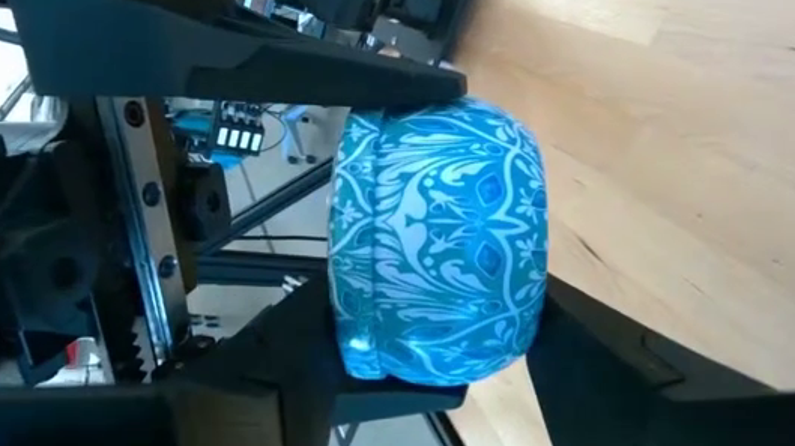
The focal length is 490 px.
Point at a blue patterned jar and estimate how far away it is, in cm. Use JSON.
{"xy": [438, 216], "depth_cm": 8.3}
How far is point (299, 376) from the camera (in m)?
0.067
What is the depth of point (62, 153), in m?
0.112
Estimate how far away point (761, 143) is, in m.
0.273
